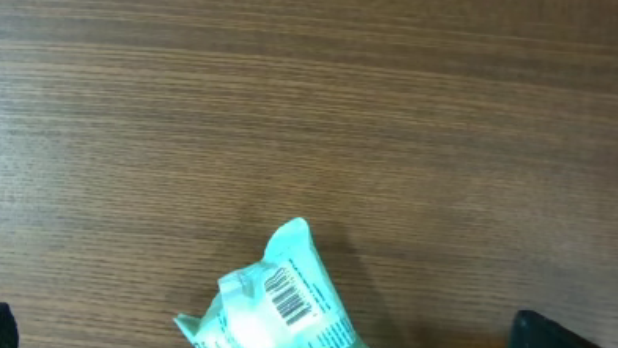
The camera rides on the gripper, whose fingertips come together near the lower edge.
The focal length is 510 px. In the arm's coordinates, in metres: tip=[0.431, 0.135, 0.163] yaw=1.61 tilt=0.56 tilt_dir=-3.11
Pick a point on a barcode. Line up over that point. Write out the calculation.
Barcode: at (285, 295)
Where the gripper would land: (259, 262)
Error right in the picture ≈ 0.012 m
Error up in the picture ≈ -0.012 m
Picture right, in the arm's axes = (cos(yaw), sin(yaw)) = (cos(1.61), sin(1.61)) = (-0.039, 0.999)
Picture up, in the arm's axes = (-sin(yaw), cos(yaw)) = (-0.999, -0.039)
Move = error right × picture right + error up × picture up = 0.012 × (-0.039, 0.999) + (-0.012) × (-0.999, -0.039) = (0.012, 0.012) m
New position = tip + move = (0.431, 0.135) + (0.012, 0.012) = (0.443, 0.147) m
Length of the move = √(0.012² + 0.012²) = 0.017 m
Lined up before the move (within 0.02 m)? 0.017 < 0.02, so yes
